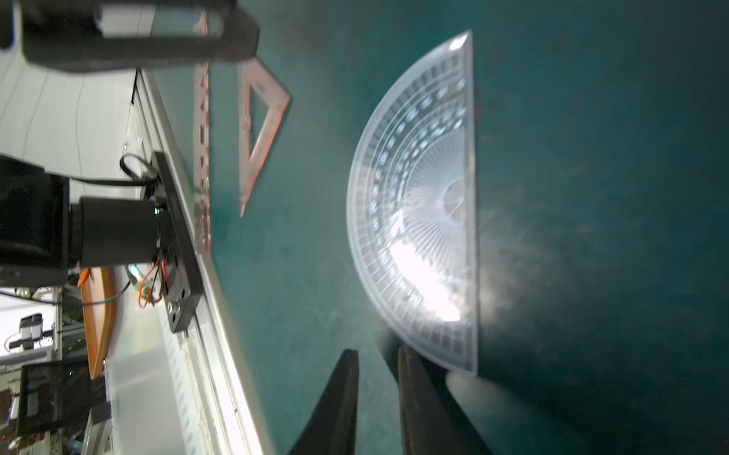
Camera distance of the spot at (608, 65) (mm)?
70 millimetres
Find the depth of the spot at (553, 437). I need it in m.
0.080 metres
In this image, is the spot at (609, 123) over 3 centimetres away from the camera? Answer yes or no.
Yes
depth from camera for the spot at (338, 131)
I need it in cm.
13.5 centimetres
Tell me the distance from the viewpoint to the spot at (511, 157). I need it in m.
0.086 metres
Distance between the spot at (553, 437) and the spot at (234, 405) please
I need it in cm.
22.7 centimetres
